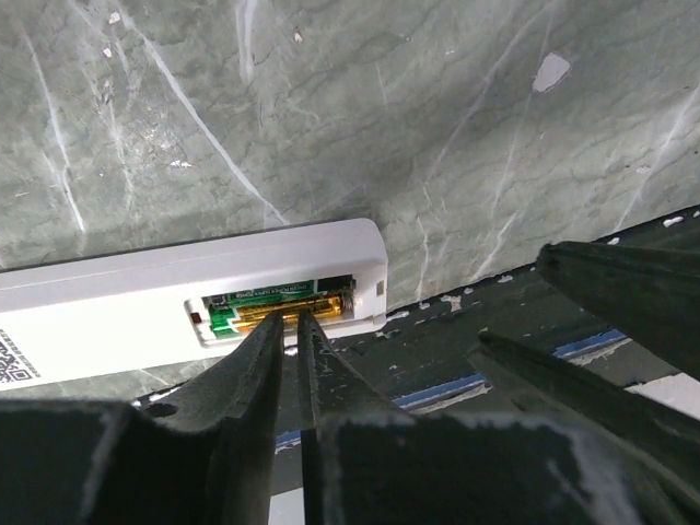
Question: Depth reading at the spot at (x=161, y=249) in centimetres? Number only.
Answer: 14.2

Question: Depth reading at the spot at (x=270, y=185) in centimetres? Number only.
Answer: 13.7

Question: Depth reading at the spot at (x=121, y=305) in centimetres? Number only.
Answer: 13.1

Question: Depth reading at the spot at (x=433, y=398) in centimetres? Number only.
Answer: 22.7

